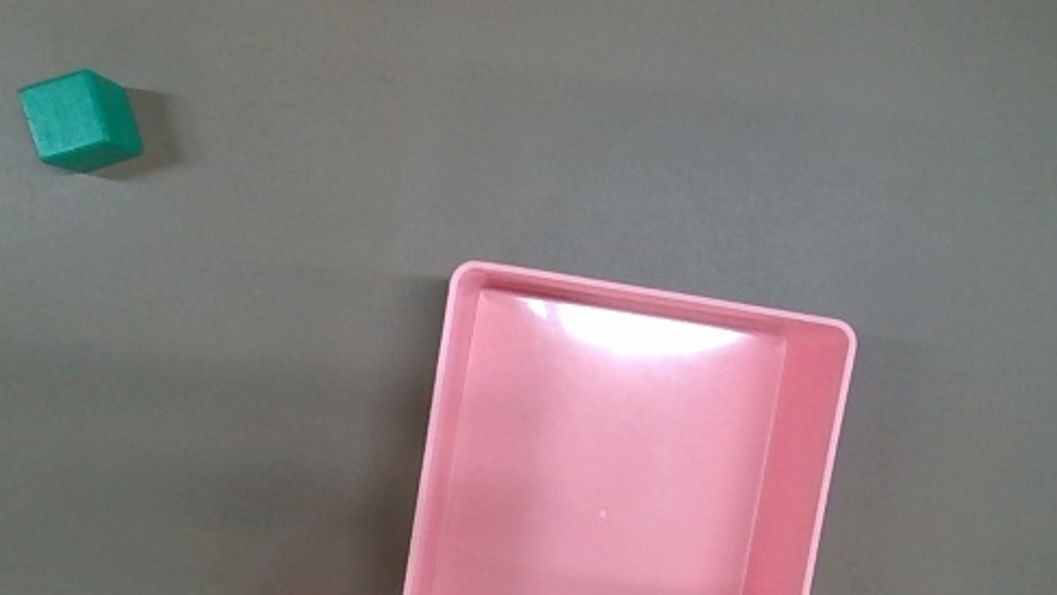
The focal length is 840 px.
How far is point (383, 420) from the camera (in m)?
0.594
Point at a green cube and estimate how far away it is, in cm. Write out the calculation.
Location: (81, 122)
Endpoints: (32, 137), (129, 105)
Size in pixels = √((129 - 32)² + (137 - 105)²) = 102 px
Actual size ≈ 6.4 cm
Depth = focal length · actual size / size in pixels = 840 · 6.4 / 102 = 52.7 cm
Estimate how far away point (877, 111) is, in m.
0.577
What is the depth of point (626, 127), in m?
0.580
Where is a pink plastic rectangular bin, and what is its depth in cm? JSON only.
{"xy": [626, 470], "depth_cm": 59.1}
